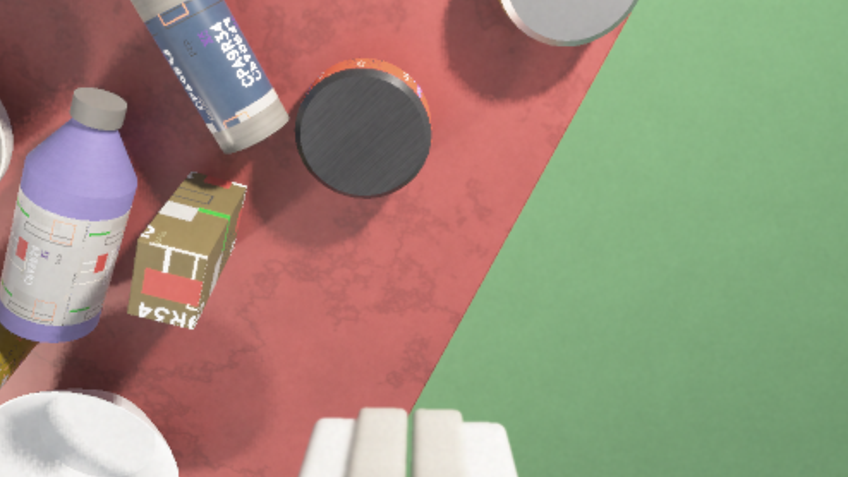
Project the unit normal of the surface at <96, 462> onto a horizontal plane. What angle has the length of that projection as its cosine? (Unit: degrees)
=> 90°
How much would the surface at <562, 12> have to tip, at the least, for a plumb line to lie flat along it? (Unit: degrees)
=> 90°
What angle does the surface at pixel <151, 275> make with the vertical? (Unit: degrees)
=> 90°
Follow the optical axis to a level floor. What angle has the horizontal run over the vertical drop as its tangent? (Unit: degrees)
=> 27°
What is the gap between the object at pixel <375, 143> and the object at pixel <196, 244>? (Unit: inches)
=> 2.1 inches
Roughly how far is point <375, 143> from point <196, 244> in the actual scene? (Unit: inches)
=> 4.8 inches
